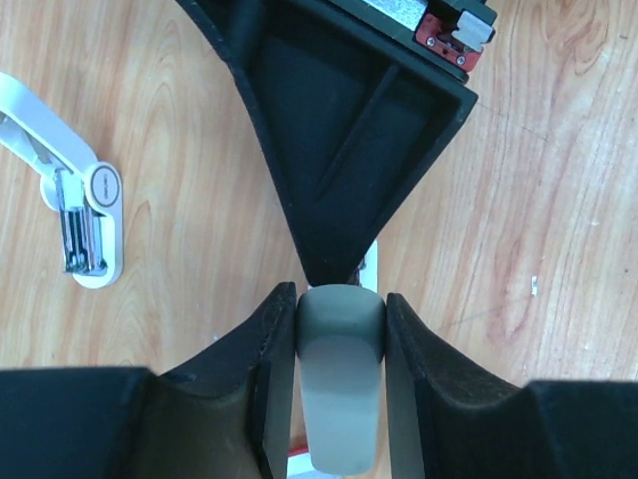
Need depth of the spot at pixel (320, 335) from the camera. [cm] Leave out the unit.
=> 13
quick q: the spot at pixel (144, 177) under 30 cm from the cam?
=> Yes
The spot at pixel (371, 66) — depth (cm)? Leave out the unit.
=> 13
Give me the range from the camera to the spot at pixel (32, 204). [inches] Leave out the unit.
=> 10
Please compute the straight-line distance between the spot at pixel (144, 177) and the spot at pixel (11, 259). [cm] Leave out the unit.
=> 10
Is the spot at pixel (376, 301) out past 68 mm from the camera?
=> Yes
